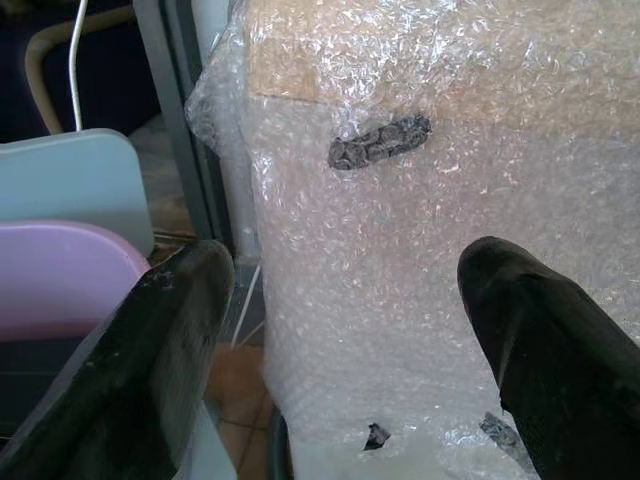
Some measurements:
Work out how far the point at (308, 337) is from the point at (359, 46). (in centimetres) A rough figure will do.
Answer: approx 21 cm
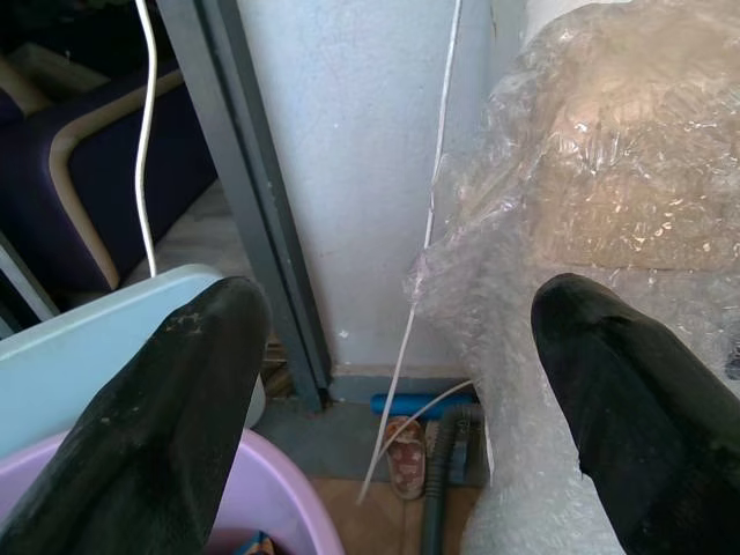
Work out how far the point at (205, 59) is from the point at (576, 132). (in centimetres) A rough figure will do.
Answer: approx 62 cm
